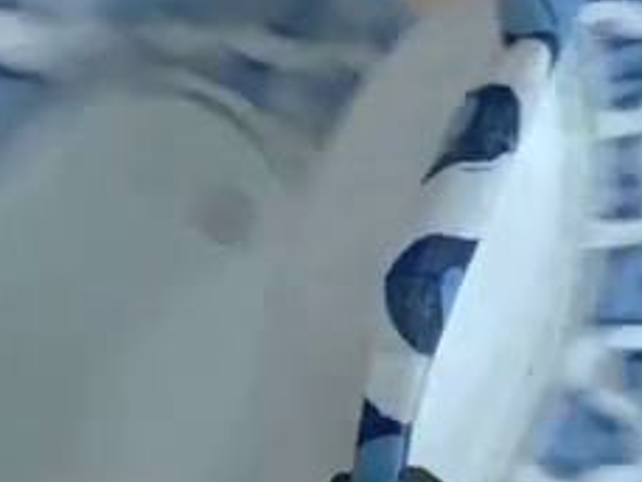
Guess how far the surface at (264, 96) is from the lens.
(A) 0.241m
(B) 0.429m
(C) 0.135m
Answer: A
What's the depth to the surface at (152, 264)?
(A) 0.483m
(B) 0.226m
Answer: B
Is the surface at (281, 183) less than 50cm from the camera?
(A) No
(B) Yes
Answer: B
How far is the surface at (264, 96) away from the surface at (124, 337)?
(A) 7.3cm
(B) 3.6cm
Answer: A
